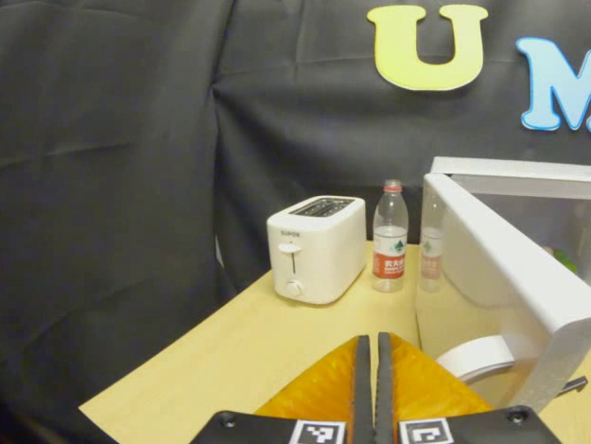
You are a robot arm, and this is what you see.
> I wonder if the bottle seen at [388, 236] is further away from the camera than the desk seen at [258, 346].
yes
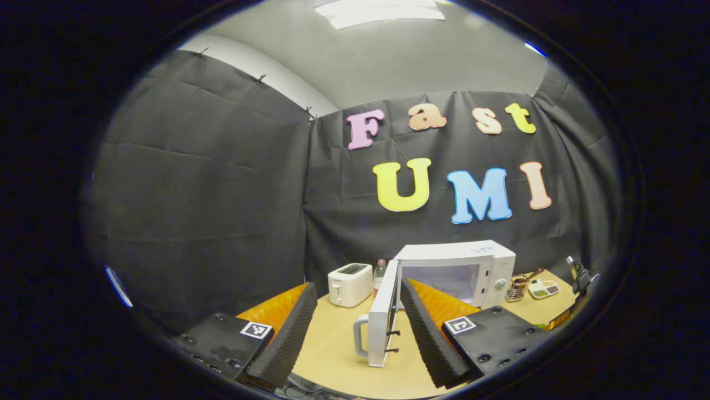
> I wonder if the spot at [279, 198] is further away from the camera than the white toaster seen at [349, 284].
yes
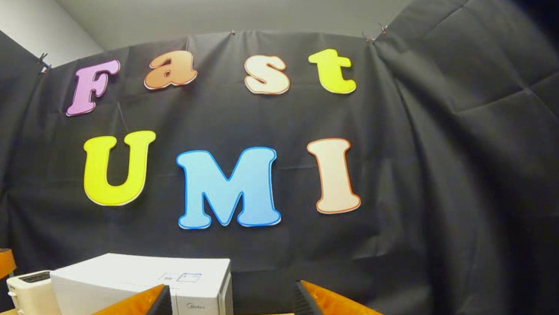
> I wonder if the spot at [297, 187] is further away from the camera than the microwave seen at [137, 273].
yes
